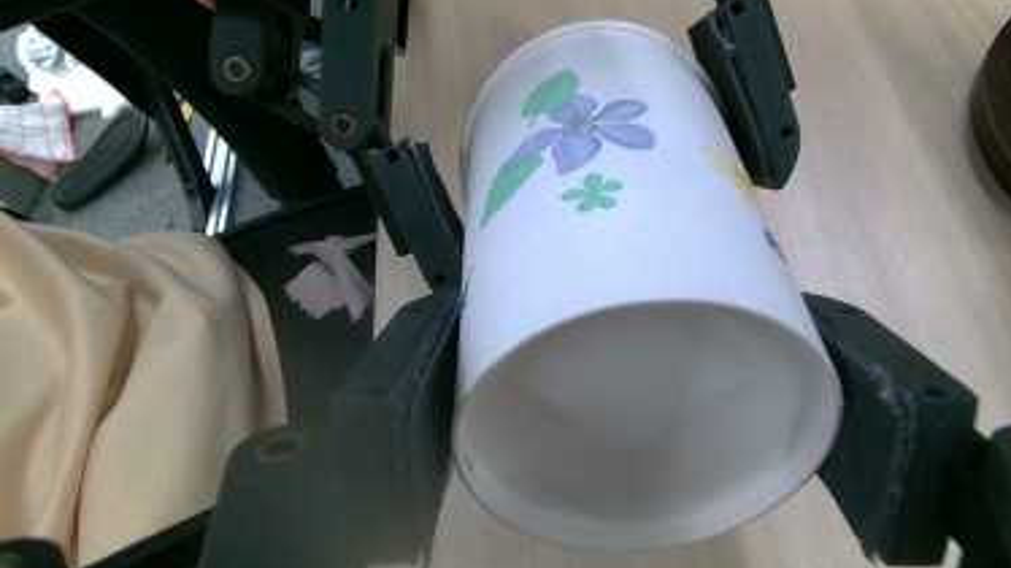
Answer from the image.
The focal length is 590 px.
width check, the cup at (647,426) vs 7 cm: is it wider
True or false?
false

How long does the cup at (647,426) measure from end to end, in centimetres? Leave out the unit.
8.7

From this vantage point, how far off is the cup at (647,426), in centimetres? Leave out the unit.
7.3

